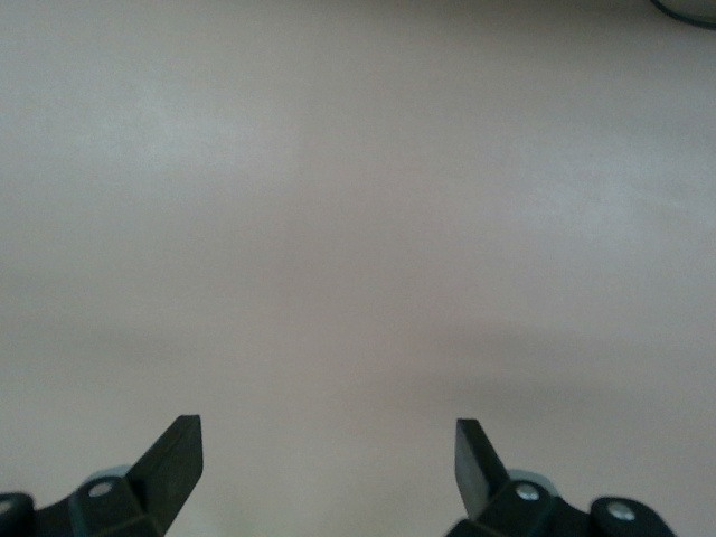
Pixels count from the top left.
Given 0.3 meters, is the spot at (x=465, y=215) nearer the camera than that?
No.

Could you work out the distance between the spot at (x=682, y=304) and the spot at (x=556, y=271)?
About 0.187 meters.

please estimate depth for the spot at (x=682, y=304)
About 0.594 meters.

